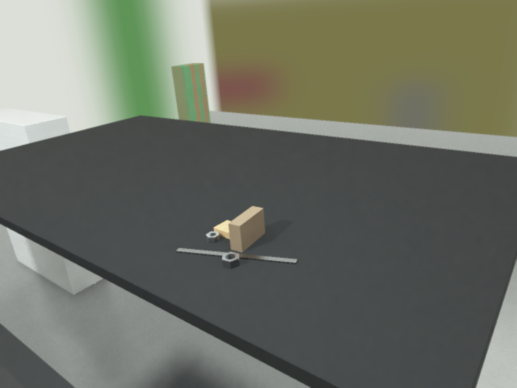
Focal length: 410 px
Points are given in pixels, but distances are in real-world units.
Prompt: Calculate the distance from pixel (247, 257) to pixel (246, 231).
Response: Roughly 6 cm

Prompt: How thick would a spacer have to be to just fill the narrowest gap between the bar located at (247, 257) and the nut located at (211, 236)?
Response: Roughly 4 cm

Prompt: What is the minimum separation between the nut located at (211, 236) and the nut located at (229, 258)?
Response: Roughly 8 cm

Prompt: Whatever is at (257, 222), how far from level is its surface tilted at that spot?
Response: Roughly 90 deg

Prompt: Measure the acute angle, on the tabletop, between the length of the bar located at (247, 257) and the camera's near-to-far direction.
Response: Roughly 72 deg

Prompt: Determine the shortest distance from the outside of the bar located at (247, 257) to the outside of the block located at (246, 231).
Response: Roughly 1 cm

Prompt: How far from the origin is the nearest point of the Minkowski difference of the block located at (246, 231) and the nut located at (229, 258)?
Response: Roughly 3 cm

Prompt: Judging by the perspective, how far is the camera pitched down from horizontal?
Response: Roughly 22 deg

